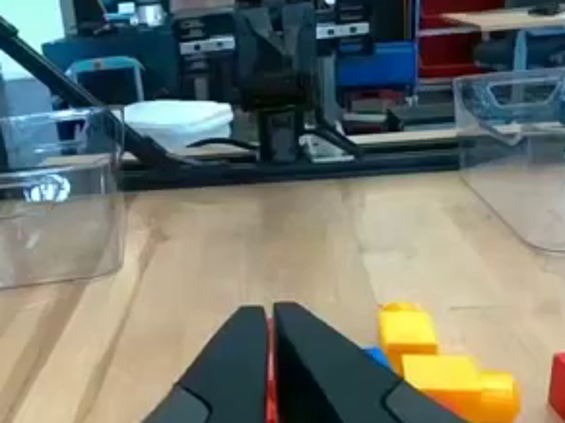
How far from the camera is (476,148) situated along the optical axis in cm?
67.2

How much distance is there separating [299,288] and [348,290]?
3.8cm

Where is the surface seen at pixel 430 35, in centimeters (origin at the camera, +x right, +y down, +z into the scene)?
(101.8, -123.6, 457.3)

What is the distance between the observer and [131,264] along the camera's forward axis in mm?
562

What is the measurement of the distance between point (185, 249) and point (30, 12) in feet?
15.211

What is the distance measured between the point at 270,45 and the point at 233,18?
48 millimetres

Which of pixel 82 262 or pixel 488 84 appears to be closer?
pixel 82 262

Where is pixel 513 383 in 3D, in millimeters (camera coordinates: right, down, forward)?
(119, 90, 342)

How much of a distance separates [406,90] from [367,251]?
345.7 cm

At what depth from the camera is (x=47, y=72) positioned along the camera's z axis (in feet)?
2.318

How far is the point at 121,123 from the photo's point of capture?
0.693 metres

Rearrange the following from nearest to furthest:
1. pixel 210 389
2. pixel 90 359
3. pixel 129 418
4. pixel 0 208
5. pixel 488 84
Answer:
pixel 210 389 → pixel 129 418 → pixel 90 359 → pixel 0 208 → pixel 488 84

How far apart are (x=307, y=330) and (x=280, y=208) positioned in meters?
0.585

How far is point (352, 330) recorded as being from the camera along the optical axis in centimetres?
44.5

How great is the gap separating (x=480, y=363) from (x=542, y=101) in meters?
0.440

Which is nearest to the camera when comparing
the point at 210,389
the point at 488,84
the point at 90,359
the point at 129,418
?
the point at 210,389

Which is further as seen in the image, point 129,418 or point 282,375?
point 129,418

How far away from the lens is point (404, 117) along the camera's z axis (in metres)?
2.516

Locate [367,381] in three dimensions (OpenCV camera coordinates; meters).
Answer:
(0.010, 0.020, 0.076)

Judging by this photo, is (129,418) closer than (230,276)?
Yes

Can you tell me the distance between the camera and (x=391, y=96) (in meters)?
3.823

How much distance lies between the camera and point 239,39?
0.567 meters

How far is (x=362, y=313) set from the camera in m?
0.467
